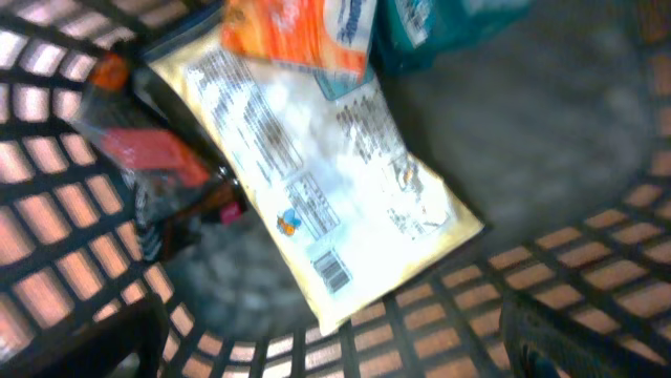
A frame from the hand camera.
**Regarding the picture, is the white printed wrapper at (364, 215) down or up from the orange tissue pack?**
down

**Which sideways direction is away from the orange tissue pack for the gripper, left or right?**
right

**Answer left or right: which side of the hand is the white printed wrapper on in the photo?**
right

